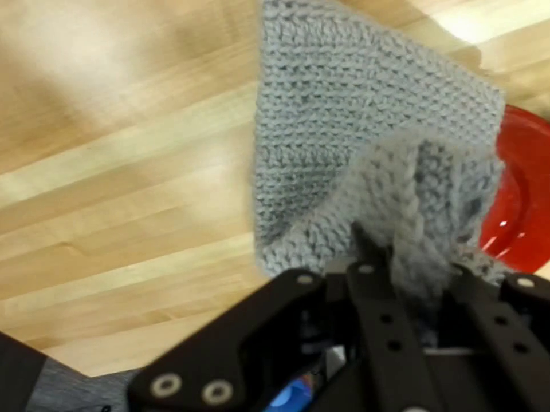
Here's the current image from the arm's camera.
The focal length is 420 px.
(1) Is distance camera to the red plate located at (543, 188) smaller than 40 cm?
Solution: Yes
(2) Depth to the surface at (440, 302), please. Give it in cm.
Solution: 11.6
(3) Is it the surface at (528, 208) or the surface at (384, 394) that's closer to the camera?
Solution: surface at (384, 394)
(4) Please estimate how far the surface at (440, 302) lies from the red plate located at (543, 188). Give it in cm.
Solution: 23.3
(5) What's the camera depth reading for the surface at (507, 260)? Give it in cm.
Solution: 35.2
